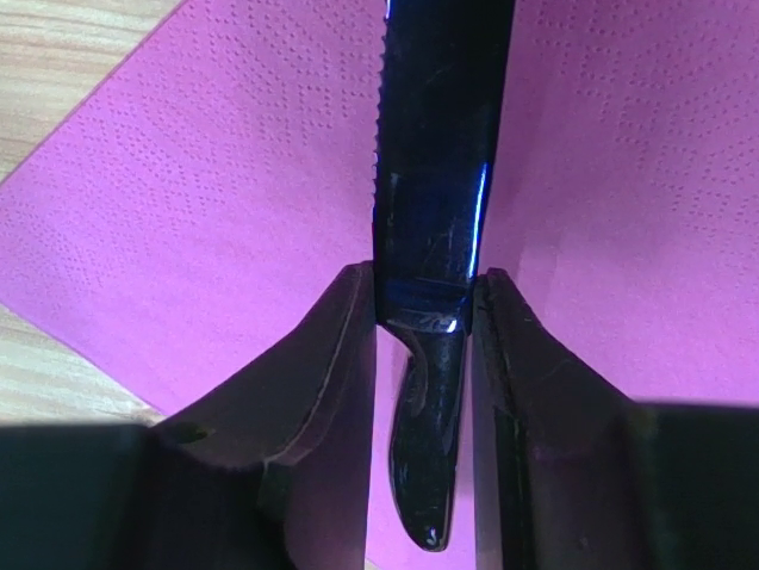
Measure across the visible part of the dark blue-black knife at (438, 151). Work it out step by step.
Real size ≈ 1.9 cm
Endpoints: (378, 144), (493, 159)
Apparent size = sqrt((493 - 378)^2 + (159 - 144)^2) = 116 px
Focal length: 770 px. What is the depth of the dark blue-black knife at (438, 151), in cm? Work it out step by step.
Distance = focal length * real size / apparent size = 770 * 1.9 / 116 = 12.6 cm
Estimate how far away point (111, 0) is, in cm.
14.3
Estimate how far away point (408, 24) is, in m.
0.115
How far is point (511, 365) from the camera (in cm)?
9.5
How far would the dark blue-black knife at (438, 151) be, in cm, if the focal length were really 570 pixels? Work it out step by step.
Distance = focal length * real size / apparent size = 570 * 1.9 / 116 = 9.3 cm
